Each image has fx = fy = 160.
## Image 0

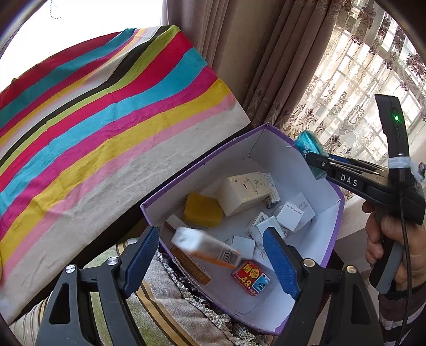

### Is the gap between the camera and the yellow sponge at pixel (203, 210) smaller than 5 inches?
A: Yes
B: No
B: No

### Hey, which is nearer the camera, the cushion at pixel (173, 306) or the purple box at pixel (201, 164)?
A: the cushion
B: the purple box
A: the cushion

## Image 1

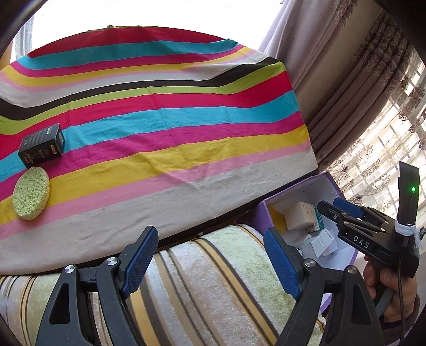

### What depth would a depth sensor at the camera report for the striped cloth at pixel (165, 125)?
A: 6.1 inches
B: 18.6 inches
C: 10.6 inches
C: 10.6 inches

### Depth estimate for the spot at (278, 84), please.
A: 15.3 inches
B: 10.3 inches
A: 15.3 inches

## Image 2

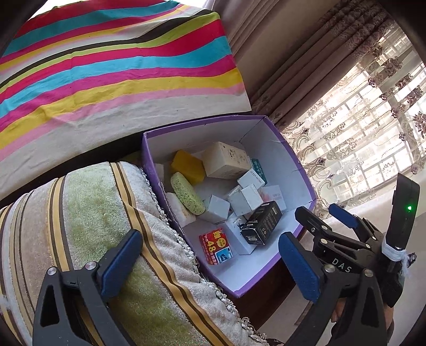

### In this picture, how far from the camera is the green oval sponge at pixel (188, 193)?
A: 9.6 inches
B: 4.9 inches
A: 9.6 inches

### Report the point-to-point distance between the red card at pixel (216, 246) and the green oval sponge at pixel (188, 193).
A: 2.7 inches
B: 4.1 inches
B: 4.1 inches

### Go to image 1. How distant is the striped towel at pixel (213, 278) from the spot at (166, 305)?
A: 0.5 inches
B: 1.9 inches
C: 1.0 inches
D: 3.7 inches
B: 1.9 inches

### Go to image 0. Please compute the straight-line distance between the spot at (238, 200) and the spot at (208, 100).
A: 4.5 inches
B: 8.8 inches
B: 8.8 inches

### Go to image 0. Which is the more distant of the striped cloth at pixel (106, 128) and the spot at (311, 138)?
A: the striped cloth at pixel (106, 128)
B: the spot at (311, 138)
A: the striped cloth at pixel (106, 128)

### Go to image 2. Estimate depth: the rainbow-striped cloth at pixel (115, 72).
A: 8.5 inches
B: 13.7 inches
A: 8.5 inches

